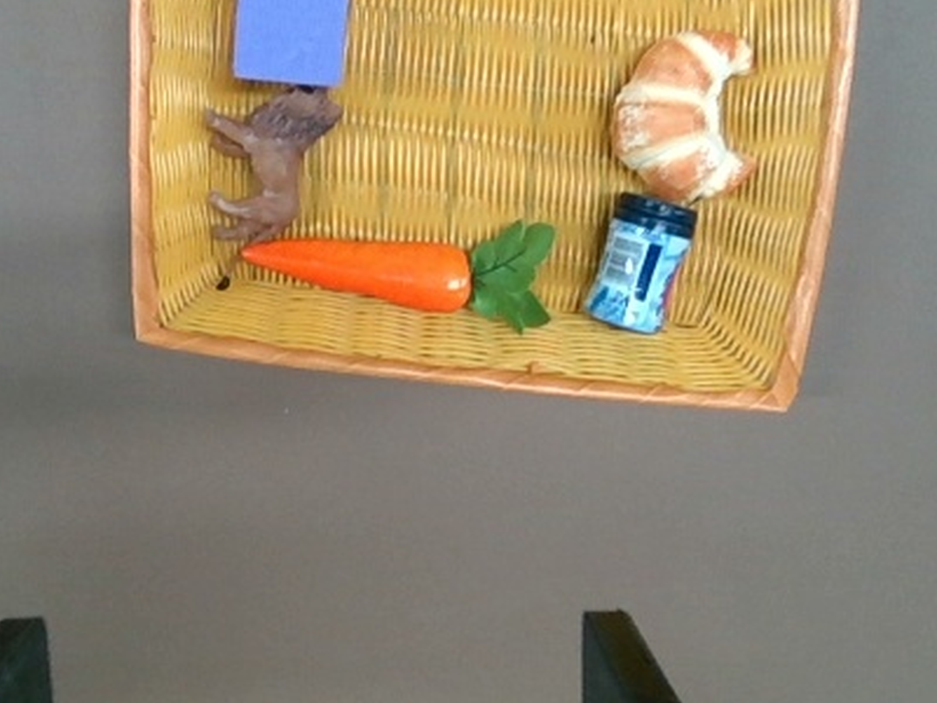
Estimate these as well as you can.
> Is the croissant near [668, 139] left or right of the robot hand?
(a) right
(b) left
(a) right
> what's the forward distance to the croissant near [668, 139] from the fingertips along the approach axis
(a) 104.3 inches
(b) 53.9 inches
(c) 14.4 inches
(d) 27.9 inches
(c) 14.4 inches
